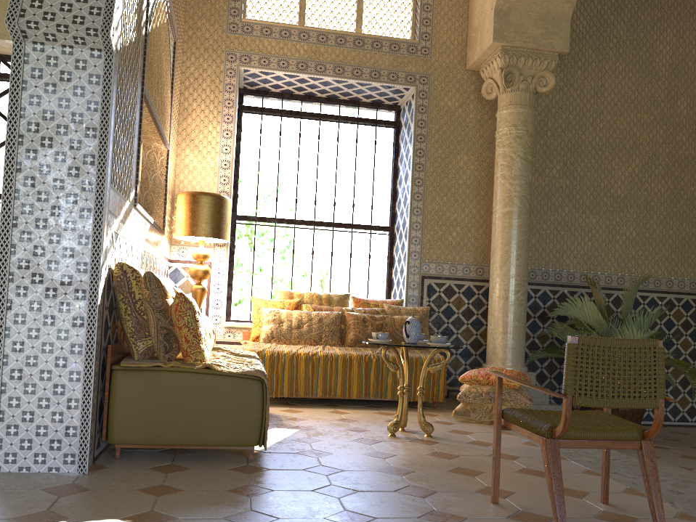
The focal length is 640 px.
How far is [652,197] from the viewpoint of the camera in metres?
11.1

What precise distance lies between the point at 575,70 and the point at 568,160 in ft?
5.01

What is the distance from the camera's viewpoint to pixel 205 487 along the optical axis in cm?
441

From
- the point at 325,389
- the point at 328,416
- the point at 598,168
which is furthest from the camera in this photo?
the point at 598,168

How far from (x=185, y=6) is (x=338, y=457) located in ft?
24.6

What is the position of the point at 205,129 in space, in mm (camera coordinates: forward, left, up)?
(9893, 2159, 1993)

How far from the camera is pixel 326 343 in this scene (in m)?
9.18

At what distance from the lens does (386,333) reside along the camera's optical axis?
6.80 meters

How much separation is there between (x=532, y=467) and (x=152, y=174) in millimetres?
5788

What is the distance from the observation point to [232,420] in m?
5.14

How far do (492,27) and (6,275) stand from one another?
7654 millimetres

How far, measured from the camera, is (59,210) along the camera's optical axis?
4.69 meters

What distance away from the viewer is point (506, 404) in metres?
7.92

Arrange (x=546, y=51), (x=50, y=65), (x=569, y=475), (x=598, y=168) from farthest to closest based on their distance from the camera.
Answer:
(x=598, y=168)
(x=546, y=51)
(x=569, y=475)
(x=50, y=65)

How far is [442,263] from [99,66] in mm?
6658

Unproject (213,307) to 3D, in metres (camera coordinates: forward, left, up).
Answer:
(9.70, 2.03, -0.71)

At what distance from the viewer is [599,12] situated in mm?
11175

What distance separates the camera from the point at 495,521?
3991mm

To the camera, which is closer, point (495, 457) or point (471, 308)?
point (495, 457)

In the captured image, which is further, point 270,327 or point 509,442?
point 270,327

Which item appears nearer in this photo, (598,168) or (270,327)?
(270,327)

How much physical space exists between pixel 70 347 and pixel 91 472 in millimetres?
935

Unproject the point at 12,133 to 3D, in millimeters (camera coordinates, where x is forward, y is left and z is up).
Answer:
(4651, 2398, 912)
